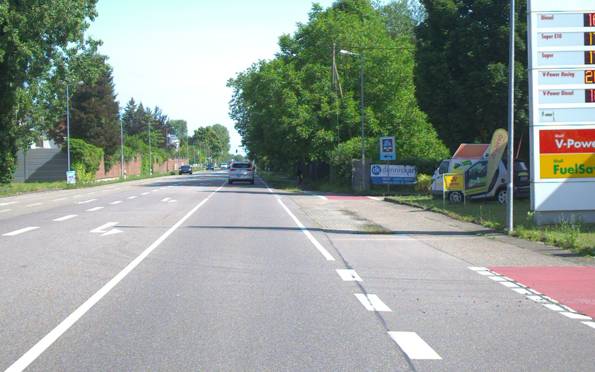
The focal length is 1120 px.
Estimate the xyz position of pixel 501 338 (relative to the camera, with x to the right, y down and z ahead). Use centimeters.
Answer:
(178, 132, 980)

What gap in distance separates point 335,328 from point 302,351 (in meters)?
1.24

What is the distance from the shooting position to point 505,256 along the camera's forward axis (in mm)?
18484

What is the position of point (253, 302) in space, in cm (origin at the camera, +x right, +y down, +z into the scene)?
(-47, 124, 1208)

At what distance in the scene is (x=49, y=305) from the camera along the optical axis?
1167 centimetres

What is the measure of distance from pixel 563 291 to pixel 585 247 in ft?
19.4

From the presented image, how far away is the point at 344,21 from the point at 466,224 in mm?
47718

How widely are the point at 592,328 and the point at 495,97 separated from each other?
141 ft

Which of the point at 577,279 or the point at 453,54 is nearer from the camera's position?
the point at 577,279

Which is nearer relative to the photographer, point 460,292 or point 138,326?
point 138,326

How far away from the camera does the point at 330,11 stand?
253ft

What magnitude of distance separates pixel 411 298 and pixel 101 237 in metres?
10.3

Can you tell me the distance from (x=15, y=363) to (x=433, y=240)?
14.7 m

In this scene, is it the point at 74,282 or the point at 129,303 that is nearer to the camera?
the point at 129,303

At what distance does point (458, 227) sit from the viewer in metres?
26.4

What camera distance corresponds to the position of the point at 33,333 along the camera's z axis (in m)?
9.82

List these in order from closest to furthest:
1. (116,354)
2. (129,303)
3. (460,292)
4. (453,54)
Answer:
(116,354)
(129,303)
(460,292)
(453,54)

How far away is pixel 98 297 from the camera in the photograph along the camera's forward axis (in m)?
12.4

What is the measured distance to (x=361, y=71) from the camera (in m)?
75.9

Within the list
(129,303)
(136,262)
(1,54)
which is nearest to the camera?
(129,303)

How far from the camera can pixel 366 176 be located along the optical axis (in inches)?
2432

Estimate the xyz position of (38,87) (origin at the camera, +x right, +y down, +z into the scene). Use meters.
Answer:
(-18.26, -6.87, 79.08)

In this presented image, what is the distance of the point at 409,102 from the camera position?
70.8m
